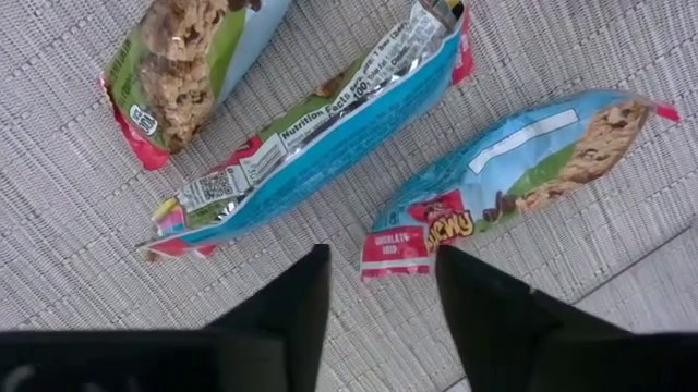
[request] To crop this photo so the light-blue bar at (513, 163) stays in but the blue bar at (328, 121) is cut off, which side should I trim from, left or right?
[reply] Left
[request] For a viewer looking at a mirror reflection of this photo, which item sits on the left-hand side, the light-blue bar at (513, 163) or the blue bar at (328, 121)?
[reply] The light-blue bar
